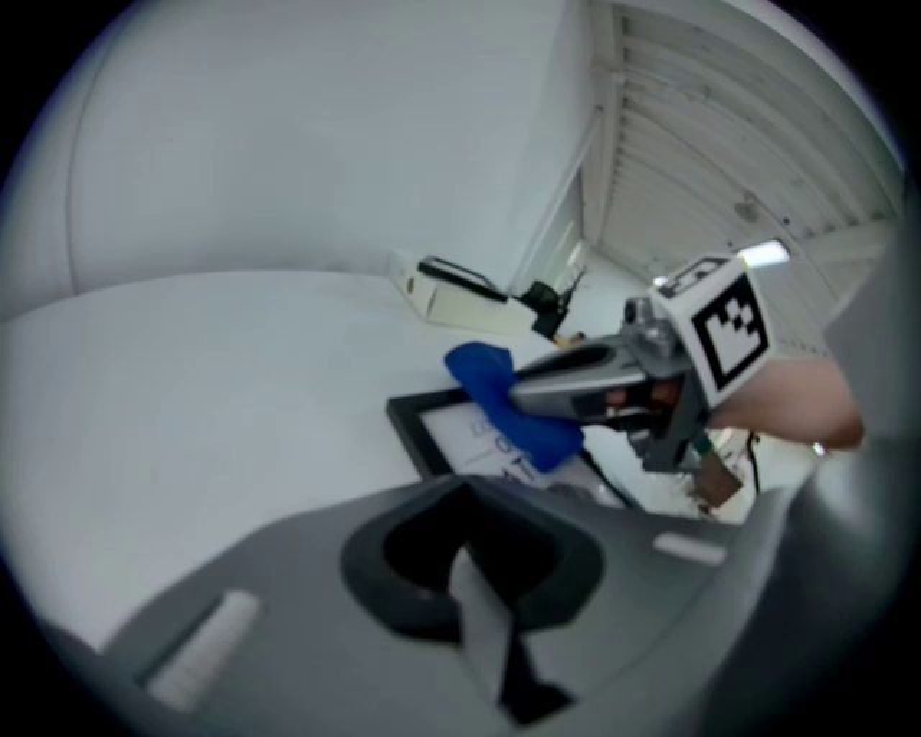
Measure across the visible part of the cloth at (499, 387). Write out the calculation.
Physical size ≈ 13.4 cm
Edges: (459, 346), (568, 459)
Size in the image = √((568 - 459)² + (459 - 346)²) = 157 px
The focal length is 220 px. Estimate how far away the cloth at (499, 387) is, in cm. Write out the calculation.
Depth = focal length × physical size / size in the image = 220 × 13.4 / 157 = 18.8 cm
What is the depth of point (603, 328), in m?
3.87
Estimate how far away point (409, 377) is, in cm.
19.7
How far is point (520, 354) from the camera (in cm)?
35.9
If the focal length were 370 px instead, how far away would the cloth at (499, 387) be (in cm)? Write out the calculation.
Depth = focal length × physical size / size in the image = 370 × 13.4 / 157 = 31.6 cm
